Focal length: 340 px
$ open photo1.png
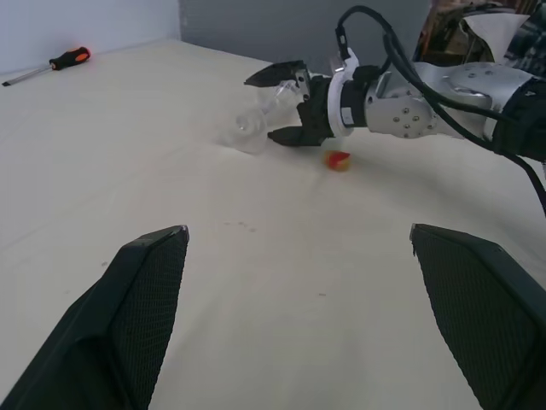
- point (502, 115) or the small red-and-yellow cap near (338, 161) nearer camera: Point (502, 115)
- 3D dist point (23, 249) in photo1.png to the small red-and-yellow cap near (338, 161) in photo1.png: 0.309 meters
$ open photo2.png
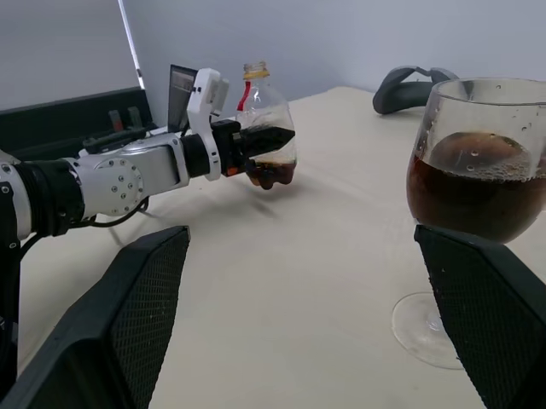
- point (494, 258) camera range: 0.072 meters
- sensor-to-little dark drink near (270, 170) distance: 0.418 meters
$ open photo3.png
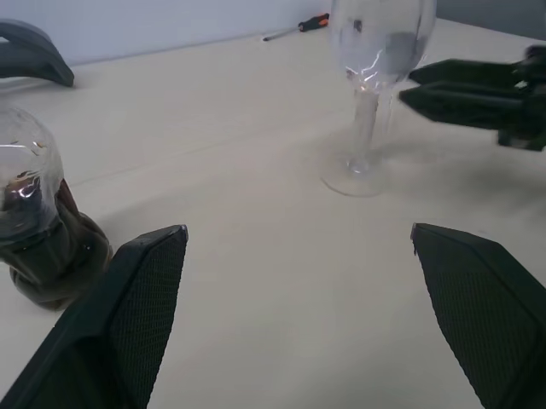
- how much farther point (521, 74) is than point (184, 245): 0.128 meters
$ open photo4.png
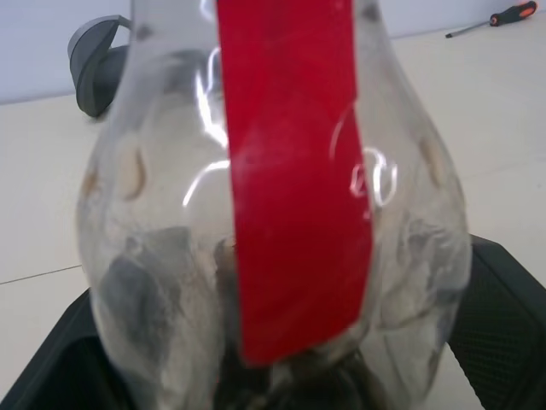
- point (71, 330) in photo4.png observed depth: 0.063 meters
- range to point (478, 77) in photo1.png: 0.280 meters
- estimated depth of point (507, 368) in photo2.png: 0.066 meters
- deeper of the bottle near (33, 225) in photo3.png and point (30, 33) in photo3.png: Point (30, 33) in photo3.png
